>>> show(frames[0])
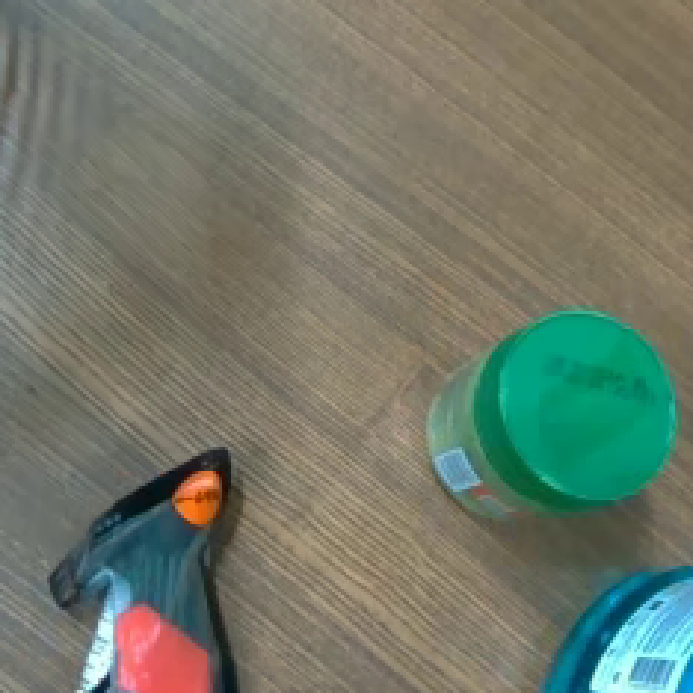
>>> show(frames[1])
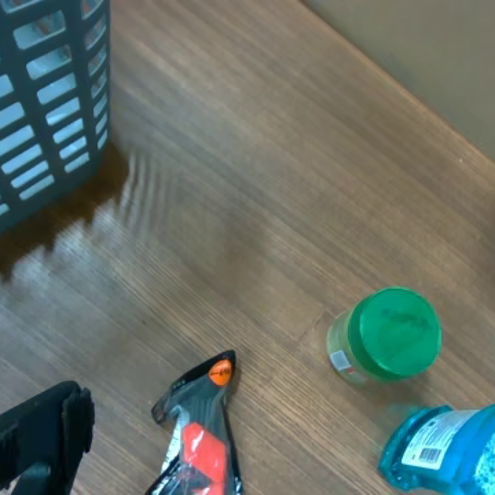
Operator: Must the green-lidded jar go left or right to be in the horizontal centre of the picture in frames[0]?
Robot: Left
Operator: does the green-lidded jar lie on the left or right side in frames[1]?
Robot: Right
